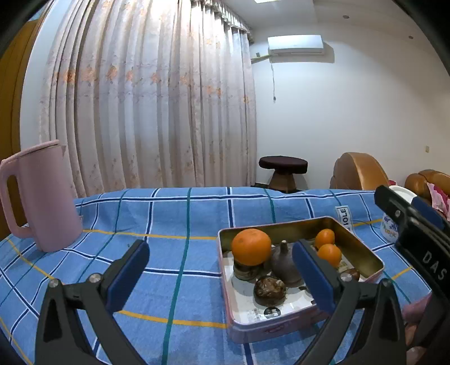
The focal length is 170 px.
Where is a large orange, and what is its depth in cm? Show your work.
Location: (250, 246)
Edge pixels: (251, 228), (251, 266)
Size in the image = 266 - 228 = 38 px
Physical size ≈ 4.5 cm
Depth = focal length × physical size / size in the image = 170 × 4.5 / 38 = 20.1 cm
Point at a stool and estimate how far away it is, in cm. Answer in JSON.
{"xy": [285, 165], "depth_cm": 181.3}
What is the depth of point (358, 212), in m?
0.279
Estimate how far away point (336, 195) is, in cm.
31.2
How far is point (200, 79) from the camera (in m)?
1.309
